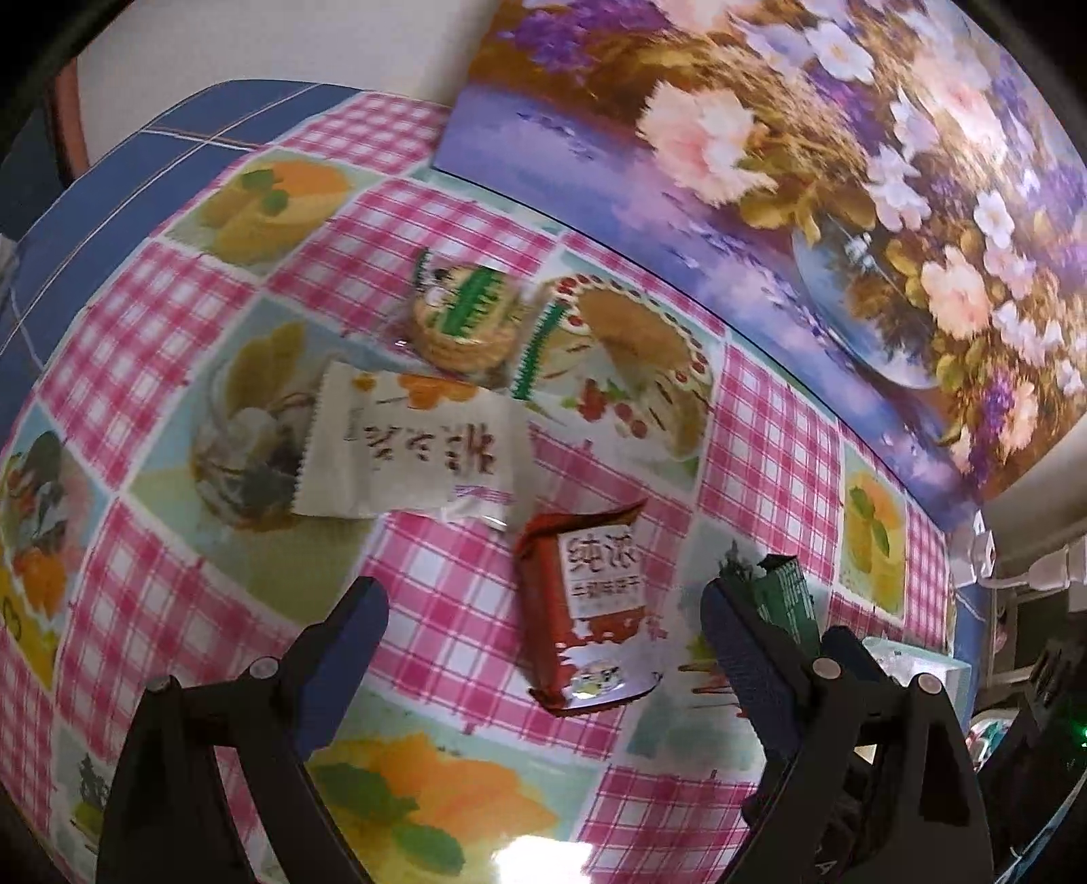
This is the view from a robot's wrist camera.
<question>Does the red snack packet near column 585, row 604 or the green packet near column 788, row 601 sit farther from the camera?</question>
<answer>The green packet</answer>
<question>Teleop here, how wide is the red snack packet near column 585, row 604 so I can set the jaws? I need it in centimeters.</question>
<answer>Roughly 4.7 cm</answer>
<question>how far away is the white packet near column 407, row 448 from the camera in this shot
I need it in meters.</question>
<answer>Roughly 0.143 m</answer>
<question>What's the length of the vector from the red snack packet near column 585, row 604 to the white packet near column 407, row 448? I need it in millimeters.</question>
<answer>Roughly 83 mm</answer>
